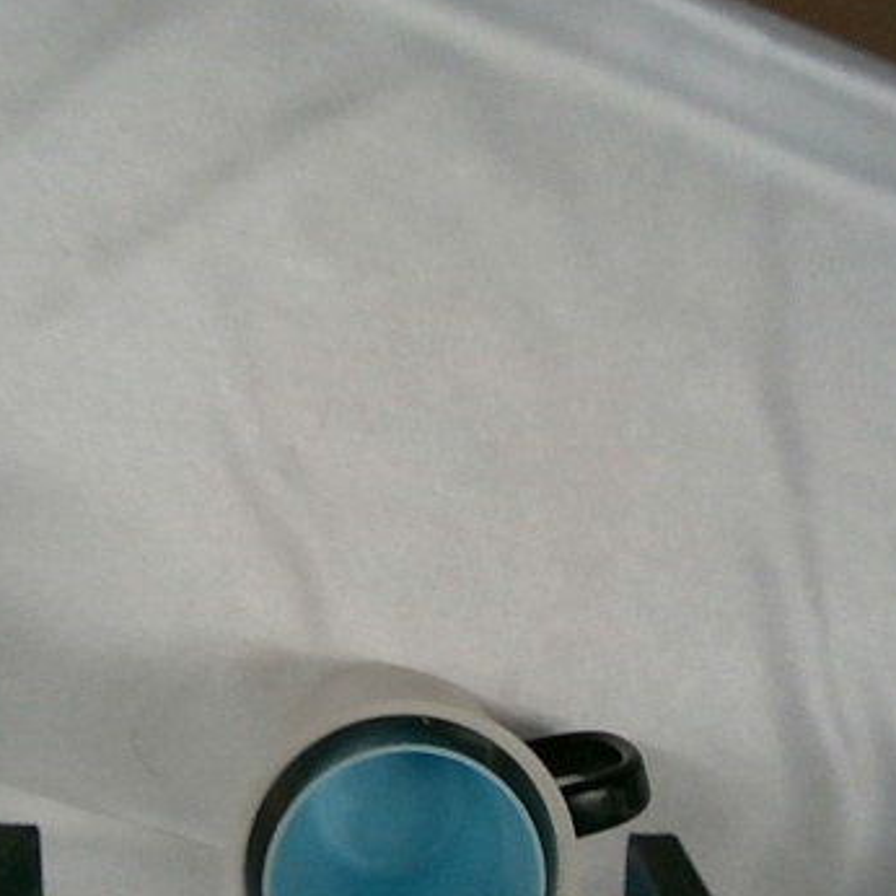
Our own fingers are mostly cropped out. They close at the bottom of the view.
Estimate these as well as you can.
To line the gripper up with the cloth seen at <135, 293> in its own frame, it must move twelve centimetres up.
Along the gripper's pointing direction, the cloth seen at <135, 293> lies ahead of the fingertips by nineteen centimetres.
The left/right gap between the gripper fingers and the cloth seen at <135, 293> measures eight centimetres left.
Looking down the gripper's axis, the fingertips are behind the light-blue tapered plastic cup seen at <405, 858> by sixteen centimetres.
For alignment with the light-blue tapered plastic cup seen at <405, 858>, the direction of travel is right.
